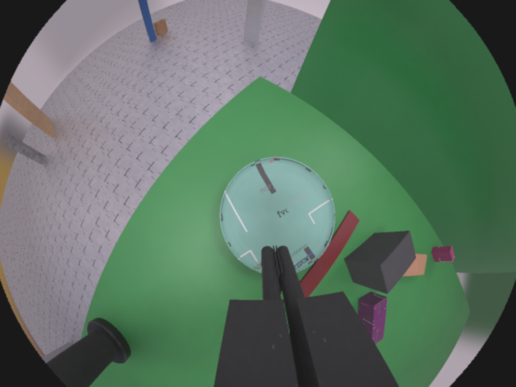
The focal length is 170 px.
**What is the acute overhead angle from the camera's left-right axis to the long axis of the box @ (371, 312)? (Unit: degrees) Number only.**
80

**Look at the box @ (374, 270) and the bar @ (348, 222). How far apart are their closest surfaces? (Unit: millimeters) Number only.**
13

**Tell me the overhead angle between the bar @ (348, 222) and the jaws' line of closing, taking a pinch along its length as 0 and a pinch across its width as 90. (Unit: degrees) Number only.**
49

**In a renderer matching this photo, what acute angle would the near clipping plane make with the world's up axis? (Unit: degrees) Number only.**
76

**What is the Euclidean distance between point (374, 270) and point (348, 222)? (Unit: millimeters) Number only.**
84

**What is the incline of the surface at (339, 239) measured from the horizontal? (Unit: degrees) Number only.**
1

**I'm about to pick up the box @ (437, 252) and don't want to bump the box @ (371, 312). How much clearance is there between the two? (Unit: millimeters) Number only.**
243

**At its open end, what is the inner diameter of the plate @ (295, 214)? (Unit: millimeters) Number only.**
147

